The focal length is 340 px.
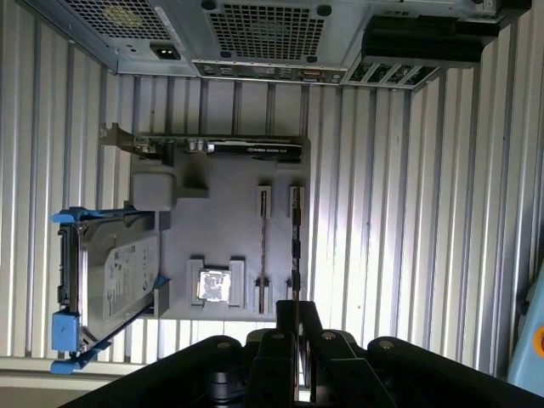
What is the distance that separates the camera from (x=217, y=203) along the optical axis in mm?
385

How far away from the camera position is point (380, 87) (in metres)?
0.378

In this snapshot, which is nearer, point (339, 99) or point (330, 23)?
point (330, 23)

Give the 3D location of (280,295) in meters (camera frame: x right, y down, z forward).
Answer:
(0.010, 0.101, 0.388)

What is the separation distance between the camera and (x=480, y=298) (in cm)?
39.8

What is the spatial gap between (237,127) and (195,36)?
0.120 meters

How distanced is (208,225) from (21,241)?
0.225 meters

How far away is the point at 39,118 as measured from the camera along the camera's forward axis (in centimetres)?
38.6

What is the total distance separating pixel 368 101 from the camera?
38.6cm

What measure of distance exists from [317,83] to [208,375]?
34.2cm

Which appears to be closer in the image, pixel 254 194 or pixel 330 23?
pixel 330 23

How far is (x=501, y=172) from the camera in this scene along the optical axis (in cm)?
39.2

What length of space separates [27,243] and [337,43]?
1.331 ft

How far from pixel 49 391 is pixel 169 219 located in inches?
10.28

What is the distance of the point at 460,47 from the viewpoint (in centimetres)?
24.7

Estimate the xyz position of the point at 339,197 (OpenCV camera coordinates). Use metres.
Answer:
(0.078, -0.012, 0.390)

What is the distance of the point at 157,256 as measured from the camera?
0.374m

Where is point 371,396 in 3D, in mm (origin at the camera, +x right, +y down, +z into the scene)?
(23, 44, 77)

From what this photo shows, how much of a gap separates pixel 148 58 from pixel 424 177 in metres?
0.339

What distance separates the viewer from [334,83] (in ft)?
1.223
